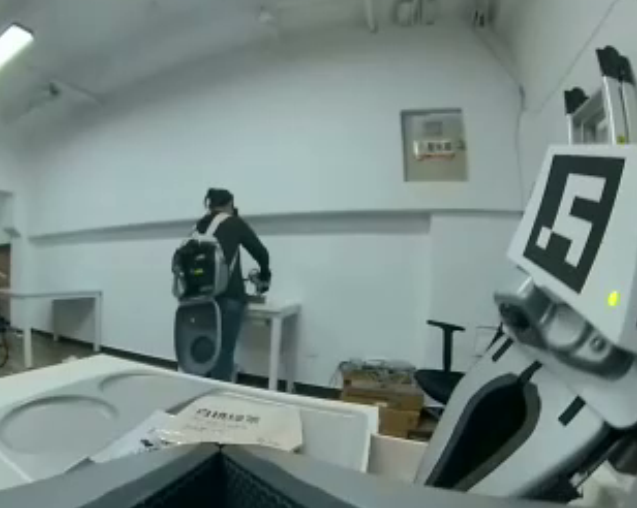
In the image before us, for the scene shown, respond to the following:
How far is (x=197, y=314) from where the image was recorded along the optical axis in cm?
163.0

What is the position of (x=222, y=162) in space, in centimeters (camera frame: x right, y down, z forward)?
(-81.3, -83.6, 265.4)

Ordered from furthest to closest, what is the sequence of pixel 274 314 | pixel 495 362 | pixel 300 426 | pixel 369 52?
pixel 369 52 > pixel 274 314 > pixel 300 426 > pixel 495 362

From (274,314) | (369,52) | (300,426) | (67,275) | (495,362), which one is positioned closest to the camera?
(495,362)

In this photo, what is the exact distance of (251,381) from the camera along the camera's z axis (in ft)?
8.542

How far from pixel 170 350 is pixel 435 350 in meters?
2.371

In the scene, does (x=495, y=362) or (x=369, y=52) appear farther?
(x=369, y=52)

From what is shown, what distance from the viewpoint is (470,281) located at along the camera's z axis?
2.315 m

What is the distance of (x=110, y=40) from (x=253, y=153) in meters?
1.926

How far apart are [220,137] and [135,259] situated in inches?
59.64

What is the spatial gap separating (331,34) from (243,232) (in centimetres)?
197.0

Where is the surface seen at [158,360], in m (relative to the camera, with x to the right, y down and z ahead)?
(-1.581, 1.086, 2.743)

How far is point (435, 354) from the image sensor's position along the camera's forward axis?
2366mm

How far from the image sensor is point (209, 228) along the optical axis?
1.886m

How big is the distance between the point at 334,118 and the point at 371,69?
529 mm

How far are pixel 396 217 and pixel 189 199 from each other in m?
1.782

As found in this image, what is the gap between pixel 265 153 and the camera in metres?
2.596

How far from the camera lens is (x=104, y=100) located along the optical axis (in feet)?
9.607

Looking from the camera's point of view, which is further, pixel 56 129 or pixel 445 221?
pixel 56 129

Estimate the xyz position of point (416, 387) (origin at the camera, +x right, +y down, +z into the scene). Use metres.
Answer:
(0.717, 0.898, 2.121)

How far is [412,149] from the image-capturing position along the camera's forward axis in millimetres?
2415

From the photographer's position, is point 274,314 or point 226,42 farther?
point 226,42

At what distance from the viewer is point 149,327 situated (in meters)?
2.780
